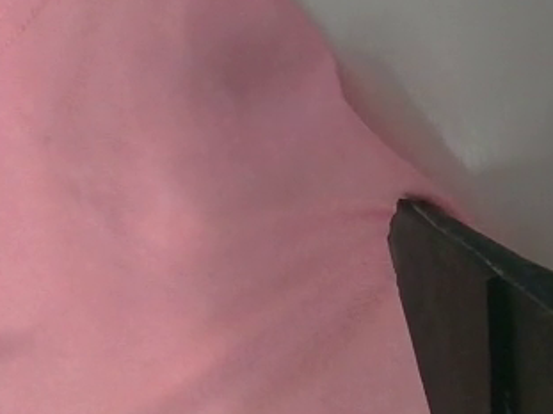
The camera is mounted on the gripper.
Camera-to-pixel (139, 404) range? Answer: About 0.201 m
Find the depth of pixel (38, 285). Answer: About 0.208 m
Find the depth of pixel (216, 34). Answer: About 0.166 m
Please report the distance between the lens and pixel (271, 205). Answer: About 0.170 m
